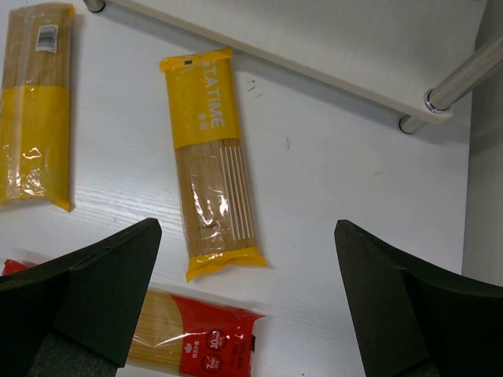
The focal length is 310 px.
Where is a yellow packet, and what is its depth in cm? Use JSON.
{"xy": [221, 231], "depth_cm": 34.6}
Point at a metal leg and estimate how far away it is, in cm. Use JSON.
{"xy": [484, 62], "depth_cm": 26.0}
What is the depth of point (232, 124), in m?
0.37
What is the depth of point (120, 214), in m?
0.37
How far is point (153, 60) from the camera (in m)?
0.41
